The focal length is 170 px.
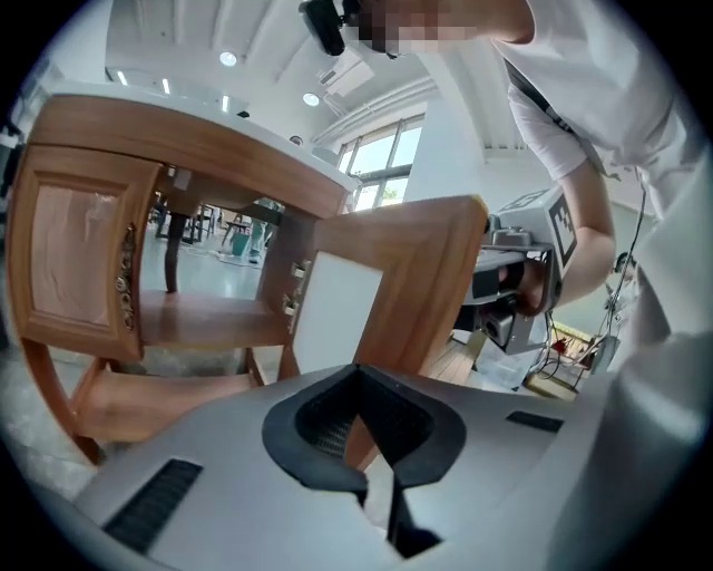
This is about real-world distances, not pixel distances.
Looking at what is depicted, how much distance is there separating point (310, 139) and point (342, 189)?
7726 mm

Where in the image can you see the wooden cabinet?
(189, 139)

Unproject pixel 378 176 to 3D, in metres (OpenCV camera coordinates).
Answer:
(0.551, -2.897, 4.132)

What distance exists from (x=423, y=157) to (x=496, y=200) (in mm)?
1789

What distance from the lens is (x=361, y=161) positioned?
15.930 ft

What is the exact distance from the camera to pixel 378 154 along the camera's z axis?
4.376 metres

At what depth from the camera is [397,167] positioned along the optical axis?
368.4 centimetres

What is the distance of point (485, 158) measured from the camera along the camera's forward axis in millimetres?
1981

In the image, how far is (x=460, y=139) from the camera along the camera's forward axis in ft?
7.597

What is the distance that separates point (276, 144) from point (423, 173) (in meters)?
3.635

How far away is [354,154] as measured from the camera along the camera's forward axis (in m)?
5.059

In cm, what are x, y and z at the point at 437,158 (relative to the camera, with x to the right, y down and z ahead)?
(156.5, -244.7, 269.4)

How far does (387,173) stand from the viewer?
3908 mm

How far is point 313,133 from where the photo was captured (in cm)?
525.9

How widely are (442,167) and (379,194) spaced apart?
5.965 feet
